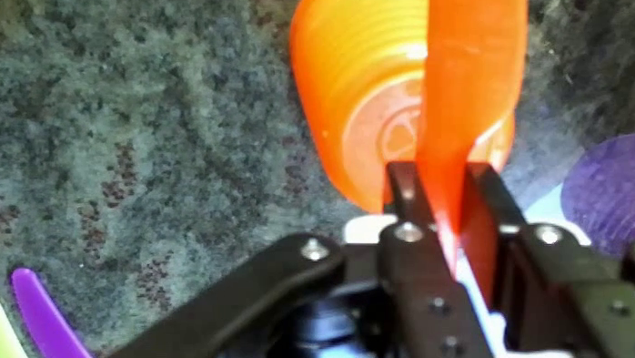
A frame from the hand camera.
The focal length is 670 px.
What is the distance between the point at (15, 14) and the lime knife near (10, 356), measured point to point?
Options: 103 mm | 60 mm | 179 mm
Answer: 179 mm
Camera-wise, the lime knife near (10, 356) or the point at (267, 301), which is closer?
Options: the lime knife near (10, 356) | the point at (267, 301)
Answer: the point at (267, 301)
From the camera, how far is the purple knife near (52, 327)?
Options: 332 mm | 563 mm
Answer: 332 mm
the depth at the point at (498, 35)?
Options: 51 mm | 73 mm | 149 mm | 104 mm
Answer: 149 mm
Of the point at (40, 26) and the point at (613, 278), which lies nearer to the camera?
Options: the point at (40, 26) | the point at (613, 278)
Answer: the point at (613, 278)
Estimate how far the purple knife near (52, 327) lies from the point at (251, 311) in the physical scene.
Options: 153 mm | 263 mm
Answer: 263 mm
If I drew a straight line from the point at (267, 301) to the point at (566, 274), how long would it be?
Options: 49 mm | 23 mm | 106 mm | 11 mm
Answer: 49 mm
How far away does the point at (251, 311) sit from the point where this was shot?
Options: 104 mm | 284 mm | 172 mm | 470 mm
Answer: 104 mm
